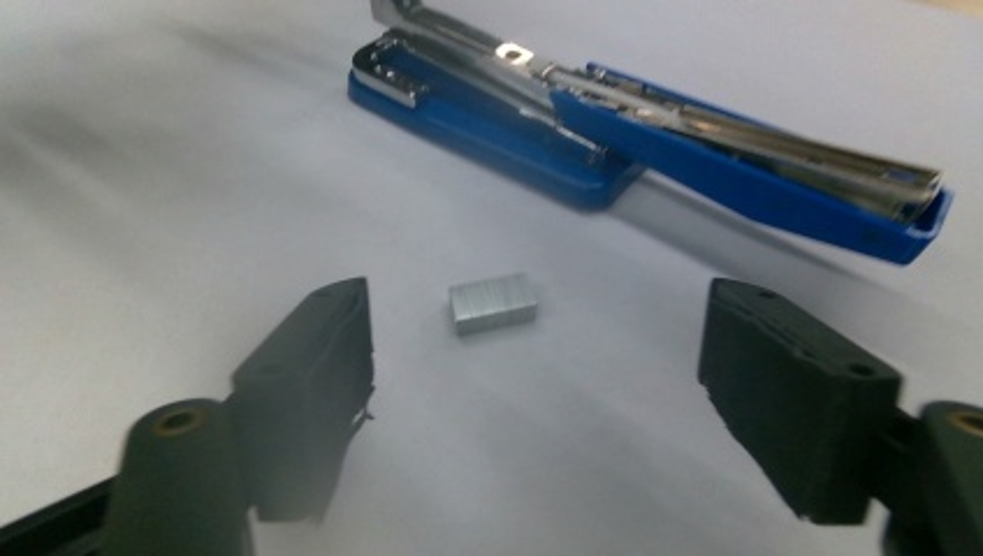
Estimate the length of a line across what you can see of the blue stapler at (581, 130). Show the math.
Real size ≈ 20.9 cm
Edge pixels: (356, 56), (928, 245)
Apparent size = sqrt((928 - 356)^2 + (245 - 56)^2) = 602 px
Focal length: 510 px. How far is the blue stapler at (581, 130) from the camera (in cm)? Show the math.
Distance from the camera = focal length * real size / apparent size = 510 * 20.9 / 602 = 17.7 cm
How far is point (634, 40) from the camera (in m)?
0.25
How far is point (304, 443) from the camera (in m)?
0.07
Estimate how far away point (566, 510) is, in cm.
11.8
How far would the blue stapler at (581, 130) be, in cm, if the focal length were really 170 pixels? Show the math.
Distance from the camera = focal length * real size / apparent size = 170 * 20.9 / 602 = 5.9 cm
